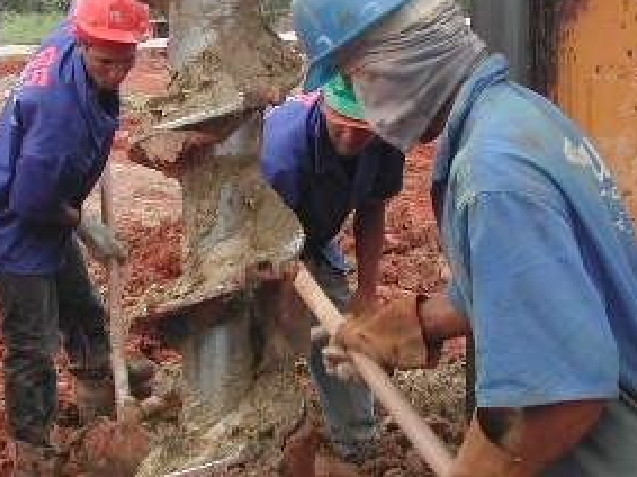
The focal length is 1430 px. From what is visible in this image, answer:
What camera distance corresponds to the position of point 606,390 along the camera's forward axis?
2.42 metres

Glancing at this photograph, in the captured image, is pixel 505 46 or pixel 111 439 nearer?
pixel 505 46

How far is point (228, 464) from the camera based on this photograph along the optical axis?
3.32 meters

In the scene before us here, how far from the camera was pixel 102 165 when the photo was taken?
5569 mm

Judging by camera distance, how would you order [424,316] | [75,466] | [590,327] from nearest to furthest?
1. [590,327]
2. [424,316]
3. [75,466]

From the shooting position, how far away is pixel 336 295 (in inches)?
233

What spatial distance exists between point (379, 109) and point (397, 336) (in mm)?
703

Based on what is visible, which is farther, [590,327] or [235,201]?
[235,201]

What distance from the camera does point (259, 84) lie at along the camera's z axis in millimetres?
3327

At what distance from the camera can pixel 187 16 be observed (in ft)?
11.0

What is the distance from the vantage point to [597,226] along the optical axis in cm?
254

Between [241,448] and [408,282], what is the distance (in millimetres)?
5710

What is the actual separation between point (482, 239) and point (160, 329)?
116cm

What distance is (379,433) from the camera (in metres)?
6.00

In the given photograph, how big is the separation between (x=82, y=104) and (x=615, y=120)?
235 centimetres

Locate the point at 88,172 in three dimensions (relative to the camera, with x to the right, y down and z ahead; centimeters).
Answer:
(-86, -25, 536)

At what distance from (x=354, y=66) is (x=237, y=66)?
656 millimetres

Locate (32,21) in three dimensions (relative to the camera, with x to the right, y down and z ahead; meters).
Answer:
(-7.57, -5.75, 37.70)

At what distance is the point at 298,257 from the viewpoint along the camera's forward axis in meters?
3.45

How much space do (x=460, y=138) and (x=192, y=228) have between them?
0.96 metres

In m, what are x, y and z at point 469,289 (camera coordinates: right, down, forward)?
(0.27, 0.09, 2.52)

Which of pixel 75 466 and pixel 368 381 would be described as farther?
pixel 75 466

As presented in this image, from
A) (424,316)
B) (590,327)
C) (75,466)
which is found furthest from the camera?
(75,466)
